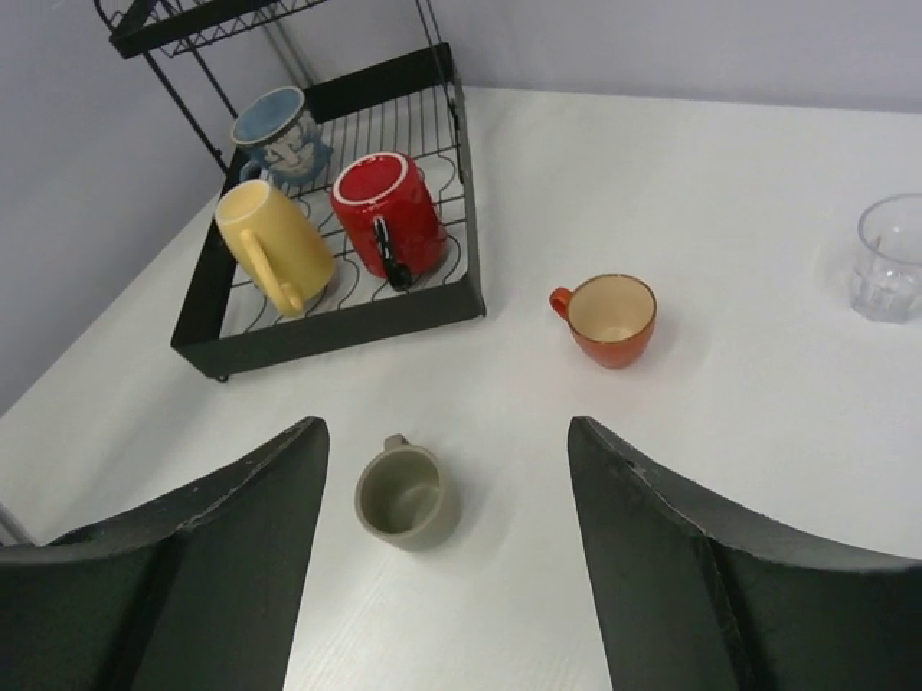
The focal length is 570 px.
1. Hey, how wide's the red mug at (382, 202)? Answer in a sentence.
The breadth of the red mug at (382, 202) is about 0.080 meters.
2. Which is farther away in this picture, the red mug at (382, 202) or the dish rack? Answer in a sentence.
When the red mug at (382, 202) and the dish rack are compared by camera distance, the farther is the dish rack.
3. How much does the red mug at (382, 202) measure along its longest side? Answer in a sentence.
Judging from the image, the red mug at (382, 202) is about 0.117 meters long.
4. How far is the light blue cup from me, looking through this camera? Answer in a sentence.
The photo places the light blue cup at a depth of 0.597 meters.
